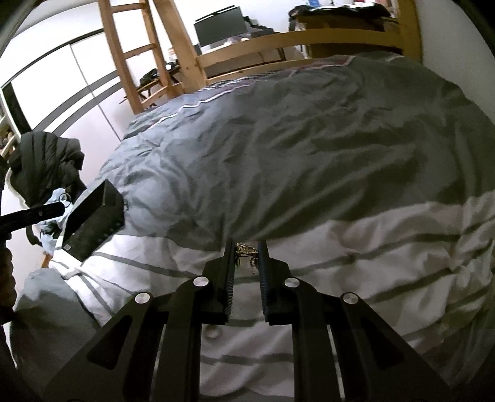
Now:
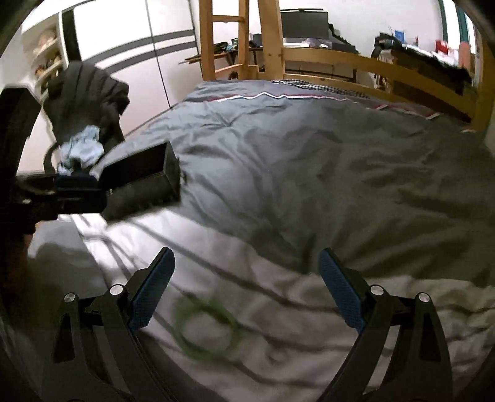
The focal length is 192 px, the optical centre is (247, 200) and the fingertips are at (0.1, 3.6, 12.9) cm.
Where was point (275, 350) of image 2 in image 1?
[208, 328]
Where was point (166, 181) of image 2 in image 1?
[107, 211]
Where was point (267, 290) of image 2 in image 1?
[188, 273]
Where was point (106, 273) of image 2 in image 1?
[82, 299]
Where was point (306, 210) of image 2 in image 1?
[215, 194]
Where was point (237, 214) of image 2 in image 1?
[159, 218]
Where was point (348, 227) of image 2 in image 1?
[255, 195]
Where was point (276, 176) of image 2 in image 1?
[190, 175]
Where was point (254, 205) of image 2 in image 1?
[172, 206]
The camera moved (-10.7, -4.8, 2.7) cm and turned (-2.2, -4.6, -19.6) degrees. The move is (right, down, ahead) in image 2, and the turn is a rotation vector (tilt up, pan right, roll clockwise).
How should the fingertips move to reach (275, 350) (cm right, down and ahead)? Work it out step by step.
Match in image 1: (208, 328)
Lens distortion: too large to triangulate
Estimated depth ≈ 16.4 cm
Right of the camera ≈ 3.1 cm
Down from the camera ≈ 16.8 cm
Offset = (right, down, depth) - fingertips = (3.1, 16.8, 16.4) - (0.1, 3.6, 12.9) = (3.0, 13.2, 3.5) cm
Between the fingers? no
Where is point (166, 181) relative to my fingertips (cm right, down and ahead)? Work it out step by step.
Match in image 1: (107, 211)
Lens distortion: too large to triangulate
Estimated depth ≈ 29.7 cm
Right of the camera ≈ -13.4 cm
Down from the camera ≈ -3.2 cm
Offset = (right, down, depth) - fingertips = (-13.4, -3.2, 29.7) - (0.1, 3.6, 12.9) = (-13.5, -6.8, 16.8) cm
Between the fingers? no
